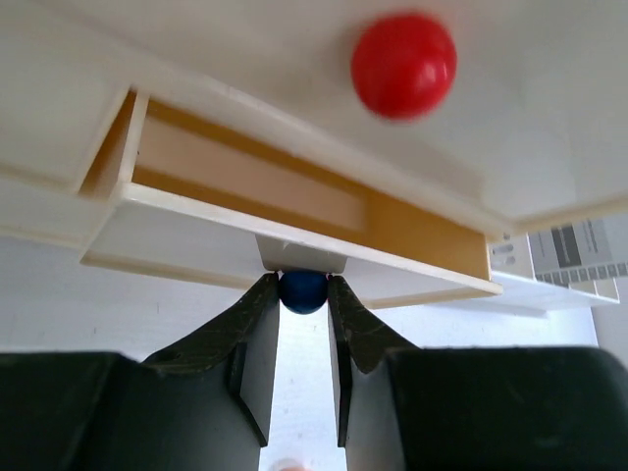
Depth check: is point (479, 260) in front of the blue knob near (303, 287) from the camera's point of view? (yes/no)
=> no
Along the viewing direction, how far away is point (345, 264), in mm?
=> 133 mm
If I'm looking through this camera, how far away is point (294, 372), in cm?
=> 26.9 cm
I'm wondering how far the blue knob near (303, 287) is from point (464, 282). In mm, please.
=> 65 mm
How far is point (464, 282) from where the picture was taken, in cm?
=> 15.3 cm
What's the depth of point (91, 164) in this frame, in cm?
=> 11.8 cm
